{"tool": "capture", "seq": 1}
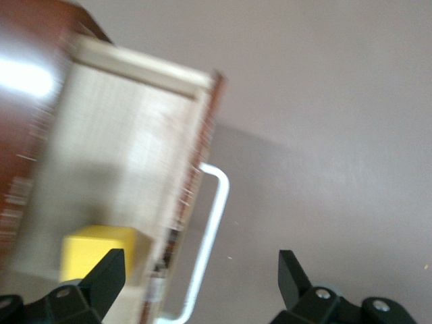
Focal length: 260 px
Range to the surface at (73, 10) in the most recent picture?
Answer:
19.7 cm
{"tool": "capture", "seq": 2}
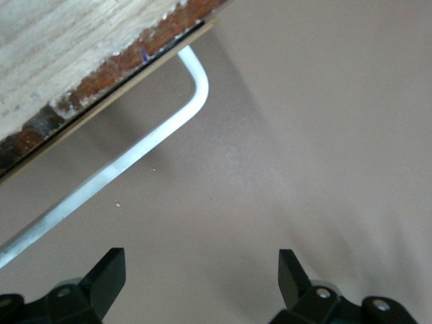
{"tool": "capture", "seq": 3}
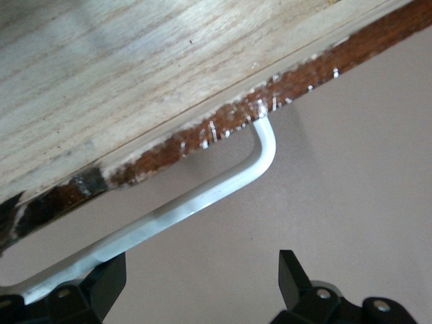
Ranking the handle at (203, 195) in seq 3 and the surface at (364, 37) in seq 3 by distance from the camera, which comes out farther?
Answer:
The handle at (203, 195) in seq 3
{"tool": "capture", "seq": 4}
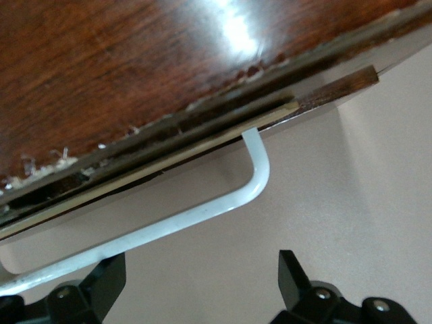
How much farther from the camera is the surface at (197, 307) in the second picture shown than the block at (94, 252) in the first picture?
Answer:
11.0 cm
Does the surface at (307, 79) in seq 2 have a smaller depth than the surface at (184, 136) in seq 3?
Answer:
No
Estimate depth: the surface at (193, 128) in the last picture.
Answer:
8.6 cm
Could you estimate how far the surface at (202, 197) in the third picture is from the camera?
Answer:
13.0 cm
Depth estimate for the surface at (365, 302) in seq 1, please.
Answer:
9.8 cm
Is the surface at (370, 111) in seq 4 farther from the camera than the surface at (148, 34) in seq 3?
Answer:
Yes
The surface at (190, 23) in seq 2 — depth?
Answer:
10.3 cm
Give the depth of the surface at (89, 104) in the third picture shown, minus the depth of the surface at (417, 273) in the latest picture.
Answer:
-11.2 cm
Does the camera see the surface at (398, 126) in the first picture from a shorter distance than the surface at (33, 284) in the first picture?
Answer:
No
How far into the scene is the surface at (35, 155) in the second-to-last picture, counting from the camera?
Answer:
14.4 cm
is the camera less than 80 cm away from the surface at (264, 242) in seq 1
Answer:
Yes
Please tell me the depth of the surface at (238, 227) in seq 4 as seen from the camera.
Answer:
27.7 cm
